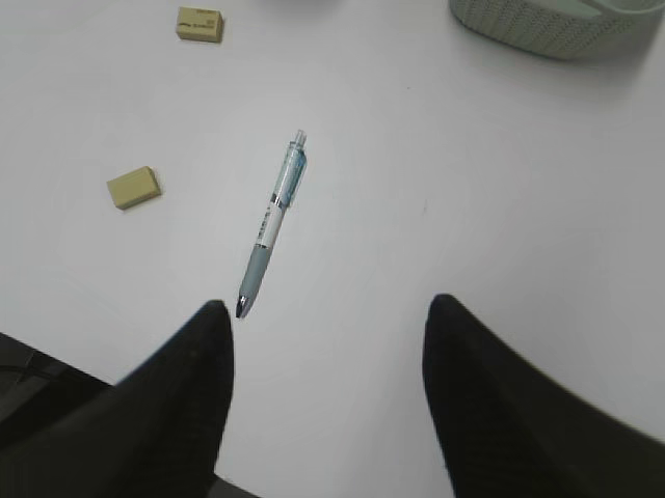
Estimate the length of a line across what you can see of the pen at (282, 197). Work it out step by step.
Physical size ≈ 14.5 cm
Edge pixels: (241, 316), (305, 133)
Size in pixels = √((305 − 241)² + (316 − 133)²) = 194 px
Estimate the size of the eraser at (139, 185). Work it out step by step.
Physical size ≈ 3.3 cm
Edge pixels: (112, 197), (154, 179)
Size in pixels = √((154 − 112)² + (197 − 179)²) = 46 px
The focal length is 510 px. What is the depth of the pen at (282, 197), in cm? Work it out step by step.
Depth = focal length × physical size ÷ size in pixels = 510 × 14.5 ÷ 194 = 38.1 cm
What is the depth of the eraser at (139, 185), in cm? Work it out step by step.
Depth = focal length × physical size ÷ size in pixels = 510 × 3.3 ÷ 46 = 36.6 cm
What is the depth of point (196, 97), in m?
0.395
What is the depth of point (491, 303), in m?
0.371
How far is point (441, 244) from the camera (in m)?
0.378
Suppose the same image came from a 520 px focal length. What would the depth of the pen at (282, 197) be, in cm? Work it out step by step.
Depth = focal length × physical size ÷ size in pixels = 520 × 14.5 ÷ 194 = 38.9 cm
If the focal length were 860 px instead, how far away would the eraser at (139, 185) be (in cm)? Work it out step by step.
Depth = focal length × physical size ÷ size in pixels = 860 × 3.3 ÷ 46 = 61.7 cm
